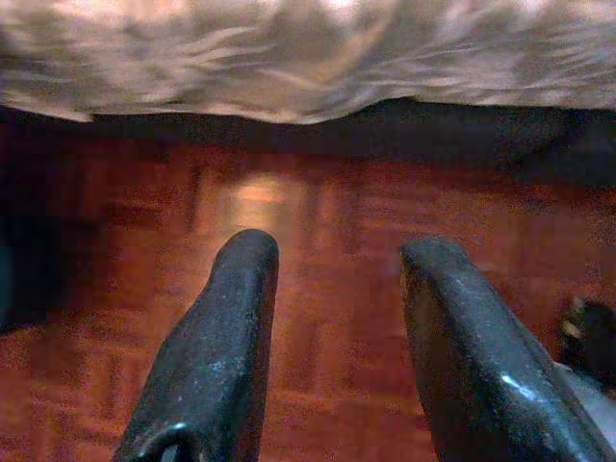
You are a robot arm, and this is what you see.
**Question:** Distance of point <444, 78> from the lens? Reply in plain English.
**Answer:** Looking through the camera, point <444, 78> is about 35 cm away.

**Question:** How far into the scene is point <449, 94>, counting from the camera? Reply in plain English.
**Answer:** From the lens, point <449, 94> is about 38 cm away.

**Question:** Point <415, 348> is how far from the camera? Reply in plain English.
**Answer:** From the viewpoint of this photo, point <415, 348> is 9 cm away.

**Question:** Point <598, 81> is less than 70 cm from camera, true? (Y/N)
**Answer:** Y.

**Question:** Can you estimate how far point <444, 78> is from point <470, 297>? Reply in plain English.
**Answer:** Measured in 3D, the distance from point <470, 297> to point <444, 78> is 33 cm.

